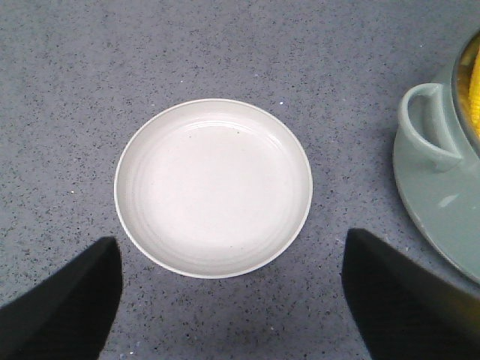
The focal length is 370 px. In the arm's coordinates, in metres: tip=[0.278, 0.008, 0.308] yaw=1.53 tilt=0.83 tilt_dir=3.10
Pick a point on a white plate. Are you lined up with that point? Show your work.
White plate: pixel (214, 187)
Spot straight below the gripper: (225, 316)
Gap right in the picture ≈ -0.012 m
Gap up in the picture ≈ 0.122 m
Picture right, in the arm's axes = (cos(yaw), sin(yaw)) = (cos(1.53), sin(1.53)) = (0.041, 0.999)
Picture up, in the arm's axes = (-sin(yaw), cos(yaw)) = (-0.999, 0.041)
Move = gap right * picture right + gap up * picture up = -0.012 * (0.041, 0.999) + 0.122 * (-0.999, 0.041) = (-0.122, -0.007) m
Target = tip + move = (0.278, 0.008) + (-0.122, -0.007) = (0.156, 0.001) m
Length of the move = sqrt((-0.122)^2 + (-0.007)^2) = 0.122 m
Lined up (within 0.02 m)? 0.122 >= 0.02, so no
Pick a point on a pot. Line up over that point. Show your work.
Pot: pixel (437, 142)
Spot straight below the gripper: (225, 316)
Gap right in the picture ≈ 0.164 m
Gap up in the picture ≈ 0.119 m
Picture right, in the arm's axes = (cos(yaw), sin(yaw)) = (cos(1.53), sin(1.53)) = (0.041, 0.999)
Picture up, in the arm's axes = (-sin(yaw), cos(yaw)) = (-0.999, 0.041)
Move = gap right * picture right + gap up * picture up = 0.164 * (0.041, 0.999) + 0.119 * (-0.999, 0.041) = (-0.112, 0.169) m
Target = tip + move = (0.278, 0.008) + (-0.112, 0.169) = (0.166, 0.177) m
Length of the move = sqrt((-0.112)^2 + 0.169^2) = 0.203 m
Lined up to begin with (within 0.02 m)? 0.203 >= 0.02, so no
